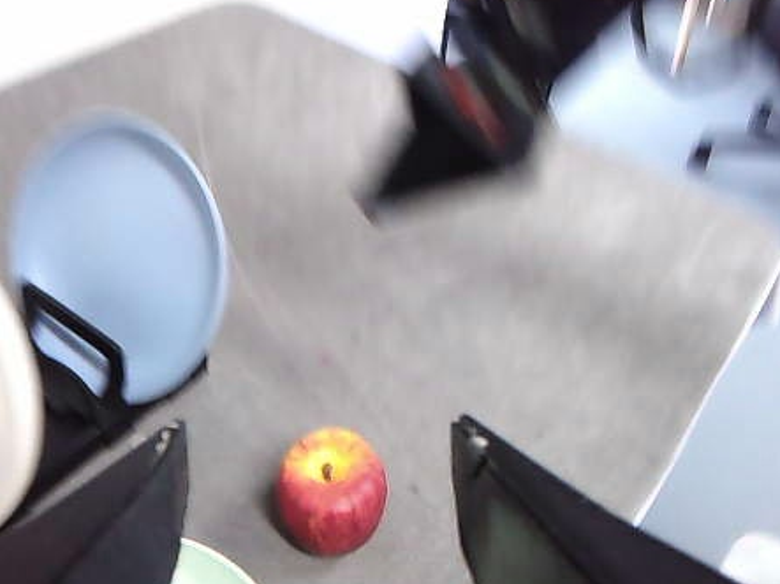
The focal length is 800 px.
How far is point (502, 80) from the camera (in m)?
0.32
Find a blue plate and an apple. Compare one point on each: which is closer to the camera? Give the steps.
Blue plate: pixel (118, 231), depth ≈ 58.7 cm
Apple: pixel (333, 477), depth ≈ 51.5 cm
Depths: 51.5 < 58.7
Closer to the camera: apple
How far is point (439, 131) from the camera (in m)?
0.33
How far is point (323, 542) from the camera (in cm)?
50.8
